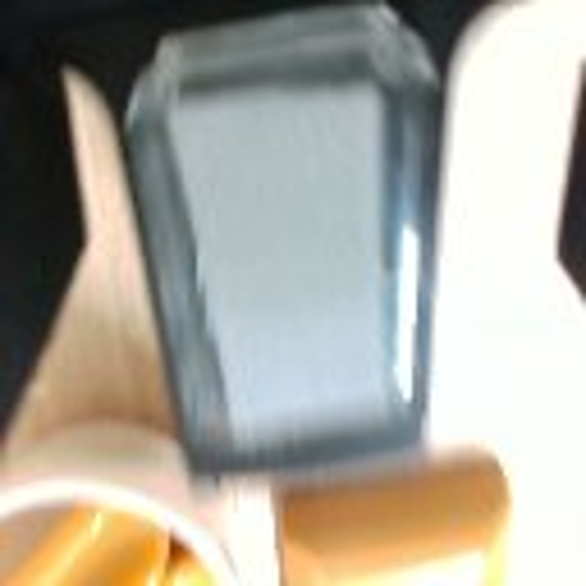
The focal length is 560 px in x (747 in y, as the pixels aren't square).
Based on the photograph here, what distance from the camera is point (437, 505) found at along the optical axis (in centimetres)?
21.3

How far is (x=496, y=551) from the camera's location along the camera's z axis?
21.0 centimetres

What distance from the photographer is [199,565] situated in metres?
0.205

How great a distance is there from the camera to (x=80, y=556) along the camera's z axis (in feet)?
0.635

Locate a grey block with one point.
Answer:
(286,240)
